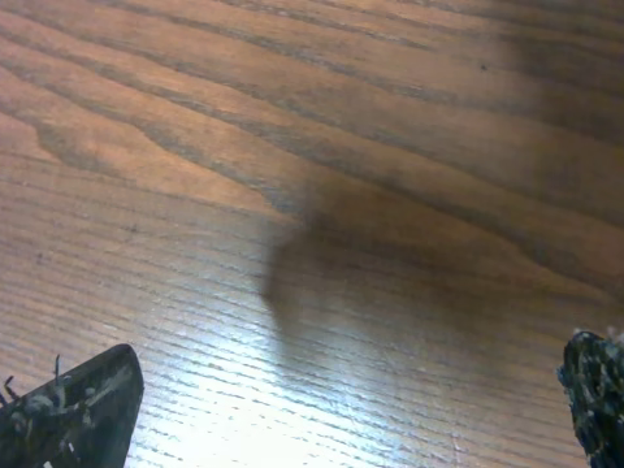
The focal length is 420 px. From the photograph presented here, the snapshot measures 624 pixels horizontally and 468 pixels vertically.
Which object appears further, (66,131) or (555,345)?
(66,131)

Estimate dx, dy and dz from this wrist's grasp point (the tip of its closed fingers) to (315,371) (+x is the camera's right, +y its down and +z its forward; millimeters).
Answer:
(-5, 12, 47)

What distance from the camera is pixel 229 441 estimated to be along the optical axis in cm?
14.6

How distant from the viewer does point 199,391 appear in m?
0.149

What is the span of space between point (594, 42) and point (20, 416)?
0.179 m

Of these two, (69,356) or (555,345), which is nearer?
(555,345)

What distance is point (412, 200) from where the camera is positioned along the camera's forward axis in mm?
140

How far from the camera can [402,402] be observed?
137mm

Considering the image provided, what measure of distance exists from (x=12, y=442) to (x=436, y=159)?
127 millimetres

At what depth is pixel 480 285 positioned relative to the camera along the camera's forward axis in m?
0.135

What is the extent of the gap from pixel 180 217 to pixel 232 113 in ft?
0.136

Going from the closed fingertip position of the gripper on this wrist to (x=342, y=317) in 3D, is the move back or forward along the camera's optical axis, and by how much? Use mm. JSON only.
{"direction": "forward", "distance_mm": 47}

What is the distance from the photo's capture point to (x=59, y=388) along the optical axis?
0.254 ft

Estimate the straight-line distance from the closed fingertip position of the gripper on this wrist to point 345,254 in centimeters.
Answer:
5.6

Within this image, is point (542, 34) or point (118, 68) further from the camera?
point (118, 68)

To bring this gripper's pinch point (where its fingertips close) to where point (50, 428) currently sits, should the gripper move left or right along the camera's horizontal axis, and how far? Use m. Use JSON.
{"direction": "left", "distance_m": 0.049}

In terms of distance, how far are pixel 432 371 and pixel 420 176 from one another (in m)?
0.065

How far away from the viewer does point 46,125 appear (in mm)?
164

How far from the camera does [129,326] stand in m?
0.154

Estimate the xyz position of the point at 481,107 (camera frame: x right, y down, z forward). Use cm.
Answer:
(5.7, -4.3, 13.8)

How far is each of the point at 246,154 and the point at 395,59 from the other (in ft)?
0.202

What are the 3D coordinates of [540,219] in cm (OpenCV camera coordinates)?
(7.5, -0.5, 13.2)

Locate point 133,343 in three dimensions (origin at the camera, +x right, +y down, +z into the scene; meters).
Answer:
(-0.063, 0.039, 0.154)

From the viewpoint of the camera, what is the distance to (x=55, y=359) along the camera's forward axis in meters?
0.158

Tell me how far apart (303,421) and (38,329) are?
103 millimetres
